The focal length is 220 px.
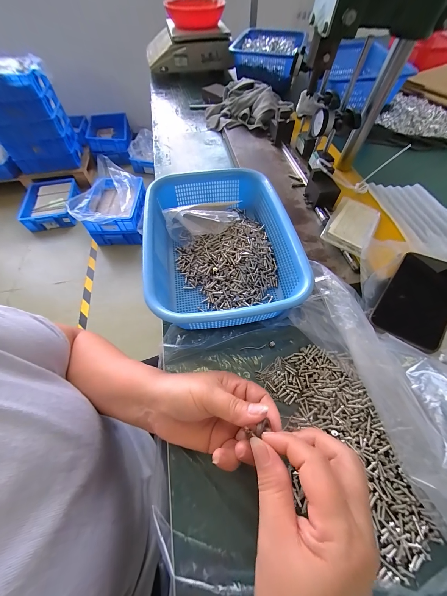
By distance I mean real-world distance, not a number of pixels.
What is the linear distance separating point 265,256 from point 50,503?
353 mm

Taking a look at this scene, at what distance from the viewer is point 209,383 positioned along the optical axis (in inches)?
8.66

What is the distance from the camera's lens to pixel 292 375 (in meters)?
0.277

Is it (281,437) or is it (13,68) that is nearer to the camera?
(281,437)

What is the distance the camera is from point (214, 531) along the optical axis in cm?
20.4

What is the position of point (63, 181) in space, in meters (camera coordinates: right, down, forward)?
(-1.375, -0.997, 1.904)

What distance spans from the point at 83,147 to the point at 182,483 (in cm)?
283.7

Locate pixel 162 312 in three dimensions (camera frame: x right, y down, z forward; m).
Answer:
(-0.068, 0.017, 0.248)

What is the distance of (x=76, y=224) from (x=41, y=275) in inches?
19.03

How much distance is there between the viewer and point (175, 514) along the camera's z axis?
213 mm

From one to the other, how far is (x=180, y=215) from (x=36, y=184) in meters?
2.258

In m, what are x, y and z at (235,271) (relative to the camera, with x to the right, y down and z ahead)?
(0.019, -0.041, 0.337)

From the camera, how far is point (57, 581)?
0.496ft

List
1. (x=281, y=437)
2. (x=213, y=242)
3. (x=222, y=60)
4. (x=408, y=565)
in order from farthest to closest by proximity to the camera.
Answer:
1. (x=222, y=60)
2. (x=213, y=242)
3. (x=408, y=565)
4. (x=281, y=437)

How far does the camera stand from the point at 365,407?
0.250 m

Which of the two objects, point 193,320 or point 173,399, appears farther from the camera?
point 193,320

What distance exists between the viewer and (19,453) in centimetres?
16.3

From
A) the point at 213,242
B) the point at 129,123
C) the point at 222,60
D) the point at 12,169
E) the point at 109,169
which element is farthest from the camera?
the point at 129,123

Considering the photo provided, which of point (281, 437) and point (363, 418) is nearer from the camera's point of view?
point (281, 437)

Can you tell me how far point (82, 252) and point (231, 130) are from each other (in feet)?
5.148

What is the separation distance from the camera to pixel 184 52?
0.787 m

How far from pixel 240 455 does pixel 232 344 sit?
0.128 meters

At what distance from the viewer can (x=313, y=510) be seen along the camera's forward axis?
0.137 metres
